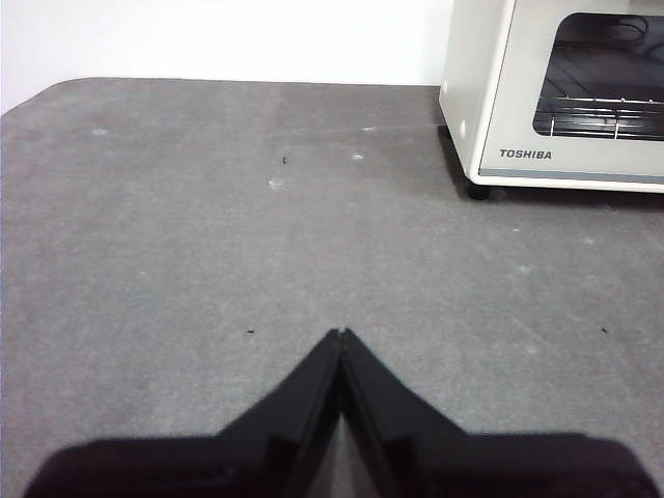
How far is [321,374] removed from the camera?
0.332ft

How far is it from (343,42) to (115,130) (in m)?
0.329

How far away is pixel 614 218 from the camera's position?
1.296 feet

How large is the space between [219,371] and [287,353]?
3.8 cm

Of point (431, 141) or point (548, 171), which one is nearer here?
point (548, 171)

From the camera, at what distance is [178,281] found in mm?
314

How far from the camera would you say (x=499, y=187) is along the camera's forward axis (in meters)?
0.434

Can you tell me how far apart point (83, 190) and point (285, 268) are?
0.210m

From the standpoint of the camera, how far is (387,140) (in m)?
0.520

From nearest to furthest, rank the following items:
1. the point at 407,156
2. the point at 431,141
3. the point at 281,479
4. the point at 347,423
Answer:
the point at 281,479
the point at 347,423
the point at 407,156
the point at 431,141

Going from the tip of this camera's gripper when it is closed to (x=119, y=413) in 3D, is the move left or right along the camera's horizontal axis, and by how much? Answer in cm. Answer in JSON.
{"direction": "left", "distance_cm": 10.9}

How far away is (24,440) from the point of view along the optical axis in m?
0.219

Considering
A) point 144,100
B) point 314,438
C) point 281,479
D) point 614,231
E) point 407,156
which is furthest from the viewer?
point 144,100

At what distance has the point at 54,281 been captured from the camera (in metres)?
0.311

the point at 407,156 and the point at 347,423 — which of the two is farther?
the point at 407,156

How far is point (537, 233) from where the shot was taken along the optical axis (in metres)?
0.373

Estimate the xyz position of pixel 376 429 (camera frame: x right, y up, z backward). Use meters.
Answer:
(0.006, -0.030, -0.080)

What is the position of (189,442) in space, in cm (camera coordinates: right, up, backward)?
(-1.8, -2.3, -5.7)

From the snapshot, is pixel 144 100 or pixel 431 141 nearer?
pixel 431 141

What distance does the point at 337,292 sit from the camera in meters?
0.310

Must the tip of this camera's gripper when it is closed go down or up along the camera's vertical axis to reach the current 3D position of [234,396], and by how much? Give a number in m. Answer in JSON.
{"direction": "down", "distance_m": 0.046}

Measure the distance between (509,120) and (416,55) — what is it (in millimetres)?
360

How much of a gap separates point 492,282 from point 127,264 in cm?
25.2

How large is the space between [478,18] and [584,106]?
111 millimetres

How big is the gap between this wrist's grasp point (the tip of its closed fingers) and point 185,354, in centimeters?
16.8

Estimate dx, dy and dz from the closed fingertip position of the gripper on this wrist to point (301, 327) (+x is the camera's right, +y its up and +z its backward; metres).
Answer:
(-0.024, -0.017, -0.160)

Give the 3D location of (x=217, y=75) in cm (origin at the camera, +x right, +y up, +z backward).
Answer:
(-17.7, 25.2, -68.3)
